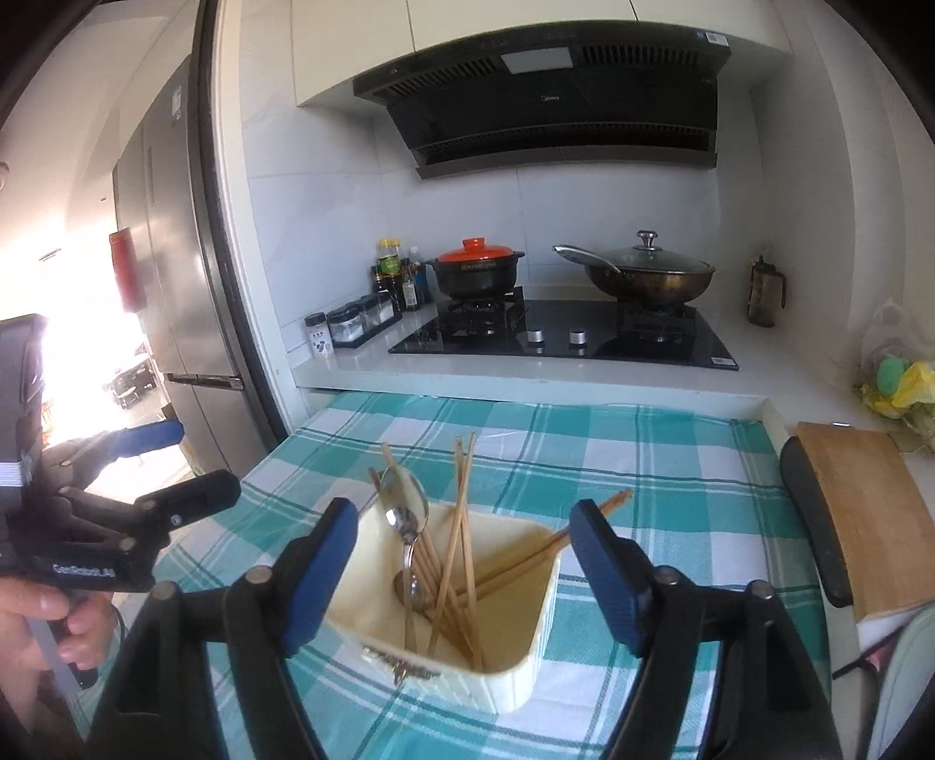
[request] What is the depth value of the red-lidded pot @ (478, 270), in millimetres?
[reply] approximately 790mm
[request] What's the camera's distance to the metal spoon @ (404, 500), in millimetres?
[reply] approximately 263mm
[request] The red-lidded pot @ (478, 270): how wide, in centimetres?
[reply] approximately 19.8cm
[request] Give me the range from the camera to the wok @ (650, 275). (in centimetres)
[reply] approximately 59.1cm
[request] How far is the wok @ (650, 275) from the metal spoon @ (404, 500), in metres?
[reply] approximately 0.613m
